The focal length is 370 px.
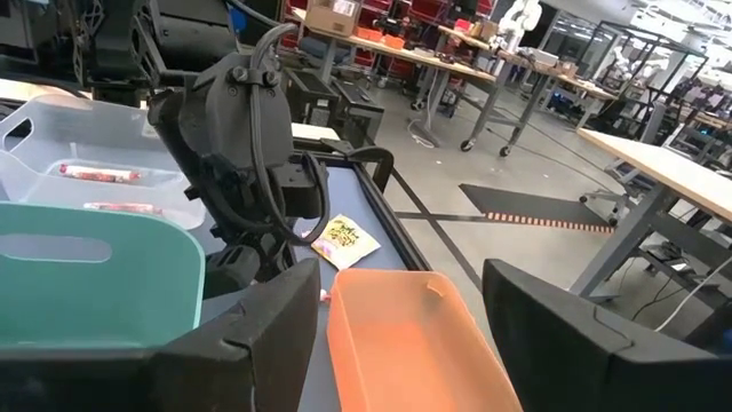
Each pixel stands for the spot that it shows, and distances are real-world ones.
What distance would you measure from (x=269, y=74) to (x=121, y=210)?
10.08 inches

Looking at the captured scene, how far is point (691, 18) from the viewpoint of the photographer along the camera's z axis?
14.585ft

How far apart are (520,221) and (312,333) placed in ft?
9.30

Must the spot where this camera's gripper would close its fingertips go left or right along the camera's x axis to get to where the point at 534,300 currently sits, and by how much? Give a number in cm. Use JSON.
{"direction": "right", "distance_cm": 2.5}

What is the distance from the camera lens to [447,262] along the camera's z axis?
202.1 cm

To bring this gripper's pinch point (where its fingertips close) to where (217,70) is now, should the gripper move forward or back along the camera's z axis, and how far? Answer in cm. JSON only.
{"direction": "forward", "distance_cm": 13.3}

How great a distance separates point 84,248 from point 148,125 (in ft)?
0.69

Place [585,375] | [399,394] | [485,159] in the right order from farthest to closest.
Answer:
[485,159] > [399,394] > [585,375]

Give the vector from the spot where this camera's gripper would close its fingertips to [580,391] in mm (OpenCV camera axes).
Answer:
(27, 14, -45)

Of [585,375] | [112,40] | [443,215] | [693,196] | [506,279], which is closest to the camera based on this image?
[585,375]

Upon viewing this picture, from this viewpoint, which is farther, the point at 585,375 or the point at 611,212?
the point at 611,212

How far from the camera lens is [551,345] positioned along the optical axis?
7.2cm

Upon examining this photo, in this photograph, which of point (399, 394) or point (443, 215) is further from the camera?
point (443, 215)

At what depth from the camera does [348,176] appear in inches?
24.96

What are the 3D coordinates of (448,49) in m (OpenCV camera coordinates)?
(0.743, -1.454, 3.403)

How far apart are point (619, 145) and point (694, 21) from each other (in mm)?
4388

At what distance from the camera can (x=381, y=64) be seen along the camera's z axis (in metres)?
4.54

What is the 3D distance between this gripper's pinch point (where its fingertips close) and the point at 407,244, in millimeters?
396

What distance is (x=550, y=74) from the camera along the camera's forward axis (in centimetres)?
347.1

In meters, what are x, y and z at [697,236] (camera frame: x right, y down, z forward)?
(1.721, 0.149, 1.922)

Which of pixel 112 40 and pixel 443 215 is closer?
pixel 112 40

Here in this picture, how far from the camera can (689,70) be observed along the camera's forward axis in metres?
4.39

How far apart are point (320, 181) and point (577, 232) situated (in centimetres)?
297.5

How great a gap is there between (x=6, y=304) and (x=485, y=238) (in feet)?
7.59

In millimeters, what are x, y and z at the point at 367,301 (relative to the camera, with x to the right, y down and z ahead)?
(0, 93, 368)

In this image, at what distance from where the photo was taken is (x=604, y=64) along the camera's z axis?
479.3cm

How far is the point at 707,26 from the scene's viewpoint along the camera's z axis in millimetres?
4391
